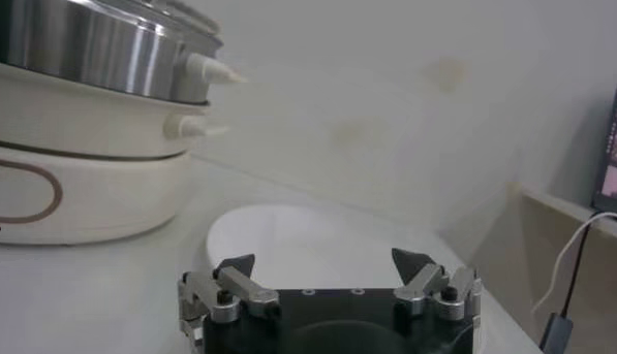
**Question:** Out of the point at (111, 179) and the point at (560, 103), which one is the farther away?
**Answer:** The point at (560, 103) is further.

**Question:** distance from camera to the point at (180, 130)?
**Answer:** Looks like 32.8 centimetres.

**Question:** Looking at this photo, what's the depth of the point at (8, 270)?
**Answer:** Looks like 25.9 centimetres.

**Question:** In this picture, how far from the camera is the point at (451, 100)?
**Answer:** Roughly 69.4 centimetres.

**Question:** I need to know: is the point at (226, 216) over 32 centimetres from the camera?
**Answer:** yes

**Question:** what depth is the point at (508, 155) at
**Answer:** Maybe 71.3 centimetres.

**Question:** Compute the norm of the vector from the point at (508, 155) to the point at (8, 270).
**Answer:** About 80.5 centimetres apart.

